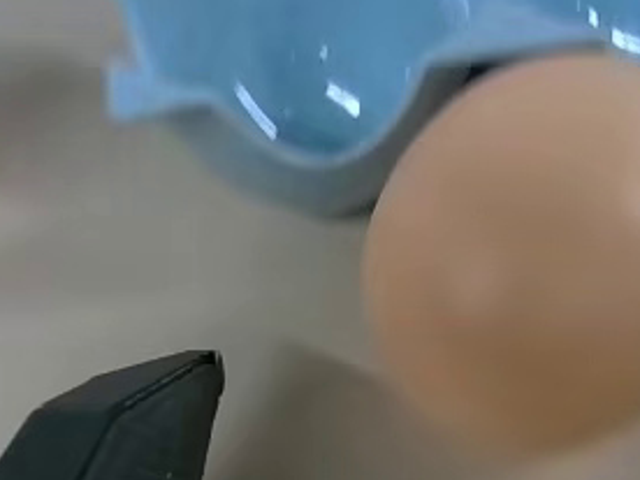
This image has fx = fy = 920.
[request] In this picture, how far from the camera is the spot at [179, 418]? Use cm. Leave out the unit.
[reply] 9.1
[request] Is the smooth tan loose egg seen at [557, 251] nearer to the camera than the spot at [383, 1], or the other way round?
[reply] smooth tan loose egg seen at [557, 251]
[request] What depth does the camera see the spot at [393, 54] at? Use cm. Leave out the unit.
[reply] 14.5
